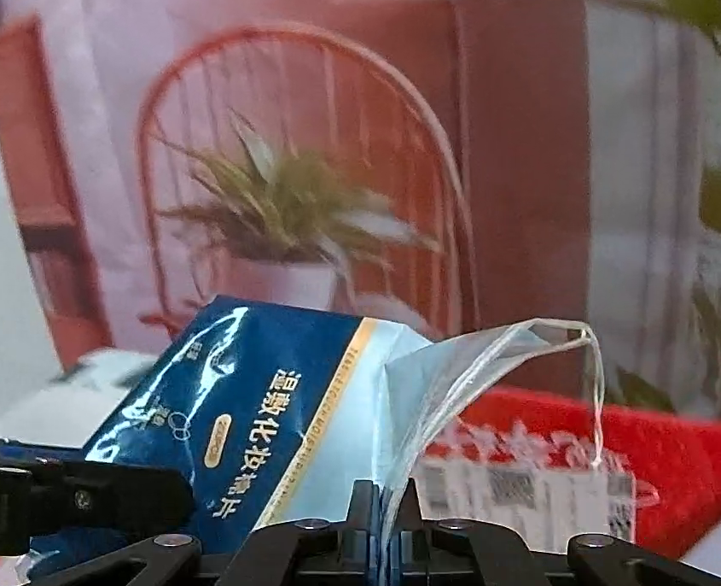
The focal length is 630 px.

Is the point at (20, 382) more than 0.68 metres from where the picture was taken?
Yep
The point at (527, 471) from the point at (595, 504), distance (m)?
Approximately 0.039 metres
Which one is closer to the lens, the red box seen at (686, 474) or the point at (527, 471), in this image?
The red box seen at (686, 474)
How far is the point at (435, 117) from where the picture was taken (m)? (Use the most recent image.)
Approximately 0.550 metres
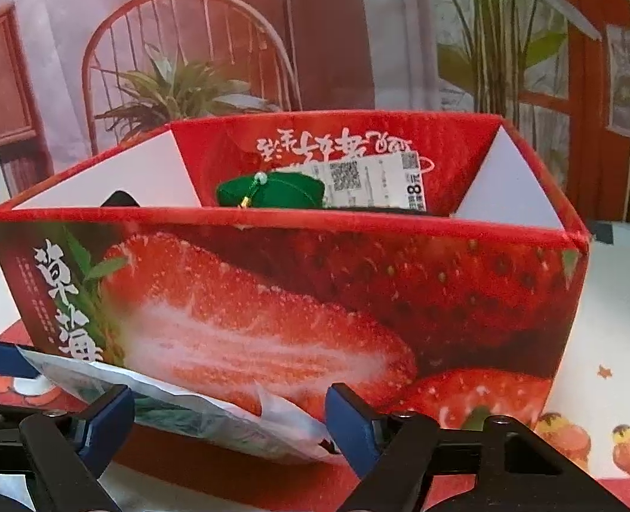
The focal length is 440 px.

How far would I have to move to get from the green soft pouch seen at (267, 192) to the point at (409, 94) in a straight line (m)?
Approximately 0.410 metres
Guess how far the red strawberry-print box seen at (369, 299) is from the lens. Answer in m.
Approximately 0.166 metres
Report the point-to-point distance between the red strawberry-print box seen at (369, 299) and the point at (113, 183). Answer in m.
Approximately 0.256 metres
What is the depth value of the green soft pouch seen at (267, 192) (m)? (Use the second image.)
Approximately 0.276 metres
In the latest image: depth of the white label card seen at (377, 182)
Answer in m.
Approximately 0.378 metres
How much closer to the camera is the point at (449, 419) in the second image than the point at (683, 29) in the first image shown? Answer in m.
0.233 metres
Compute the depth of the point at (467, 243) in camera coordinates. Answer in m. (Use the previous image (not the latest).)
Approximately 0.587 metres
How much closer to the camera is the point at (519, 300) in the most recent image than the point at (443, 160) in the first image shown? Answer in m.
0.414 metres
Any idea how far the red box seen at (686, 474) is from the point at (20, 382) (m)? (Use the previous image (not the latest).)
Approximately 1.219 metres
